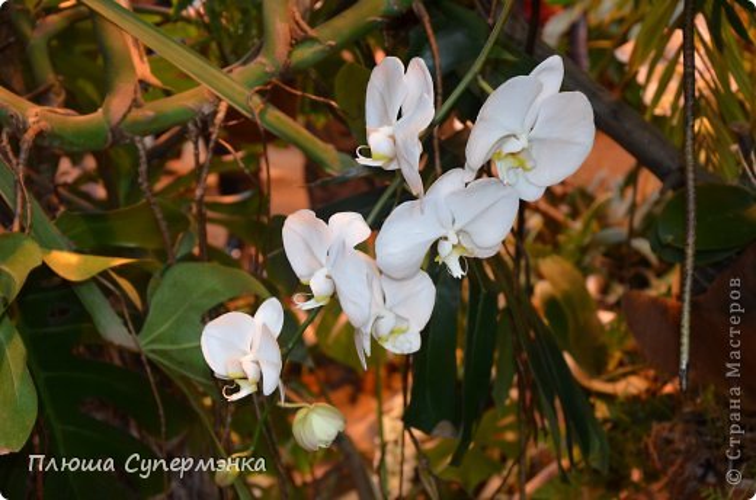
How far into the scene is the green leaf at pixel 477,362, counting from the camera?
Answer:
1.322 meters
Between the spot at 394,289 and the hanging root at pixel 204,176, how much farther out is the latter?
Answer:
0.178 meters
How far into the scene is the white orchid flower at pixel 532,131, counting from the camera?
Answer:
0.950 meters
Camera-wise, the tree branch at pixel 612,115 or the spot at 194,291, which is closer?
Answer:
the spot at 194,291
